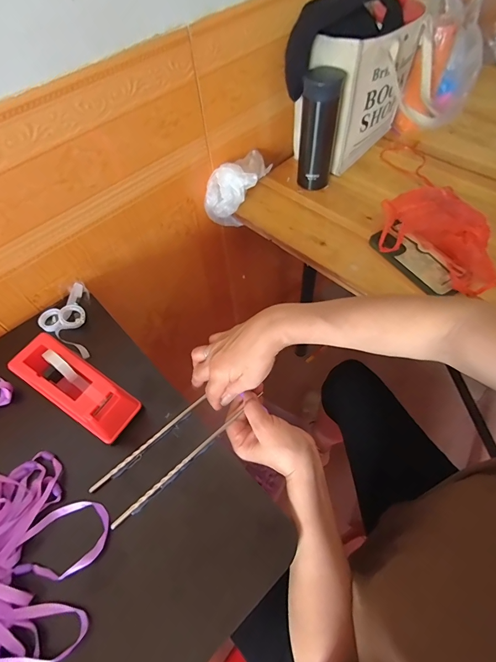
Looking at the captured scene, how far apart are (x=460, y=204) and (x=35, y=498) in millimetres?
783

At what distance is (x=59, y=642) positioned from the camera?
329 mm

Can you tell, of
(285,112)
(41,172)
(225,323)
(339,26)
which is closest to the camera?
(41,172)

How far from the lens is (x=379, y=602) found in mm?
295

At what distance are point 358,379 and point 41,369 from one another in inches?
21.98

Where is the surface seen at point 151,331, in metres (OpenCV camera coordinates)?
(-0.230, 0.001, 0.825)

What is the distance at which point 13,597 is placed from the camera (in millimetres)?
337

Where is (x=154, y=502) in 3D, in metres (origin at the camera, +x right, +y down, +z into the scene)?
(-0.104, 0.191, 0.387)

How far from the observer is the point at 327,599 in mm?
345

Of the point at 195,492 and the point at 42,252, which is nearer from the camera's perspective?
the point at 195,492

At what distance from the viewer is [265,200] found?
69.9 cm

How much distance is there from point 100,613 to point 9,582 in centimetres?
9.9

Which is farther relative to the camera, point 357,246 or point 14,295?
point 357,246

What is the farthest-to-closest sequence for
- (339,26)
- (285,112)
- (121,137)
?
(285,112)
(339,26)
(121,137)

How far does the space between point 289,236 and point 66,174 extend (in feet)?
1.204

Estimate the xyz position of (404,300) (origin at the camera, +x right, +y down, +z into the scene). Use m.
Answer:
(0.173, -0.033, 0.383)

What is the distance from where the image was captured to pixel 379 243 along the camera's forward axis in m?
0.582

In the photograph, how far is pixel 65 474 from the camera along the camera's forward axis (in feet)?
1.408

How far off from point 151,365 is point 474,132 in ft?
2.853

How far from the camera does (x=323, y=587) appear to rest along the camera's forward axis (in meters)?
0.349

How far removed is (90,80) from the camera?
0.444 metres

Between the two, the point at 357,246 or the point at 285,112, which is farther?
the point at 285,112

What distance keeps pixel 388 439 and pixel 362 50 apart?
666 millimetres
